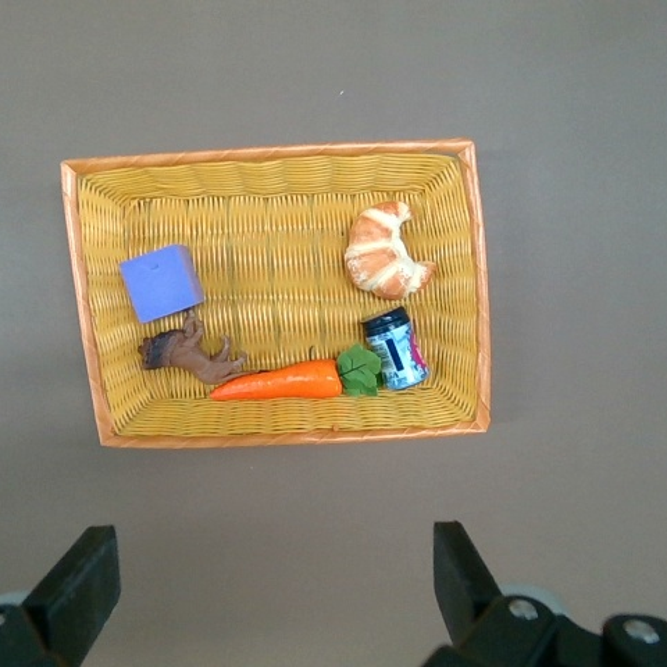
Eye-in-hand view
Query: How far to the left or right of where the gripper is pointing is the yellow tray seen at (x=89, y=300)?
Result: 19.8 centimeters left.
Query: Question for the scene: gripper goes 20 centimeters ahead in its facing direction — is the yellow tray still beyond it? Write 1 for yes and 0 for no.
Result: 1
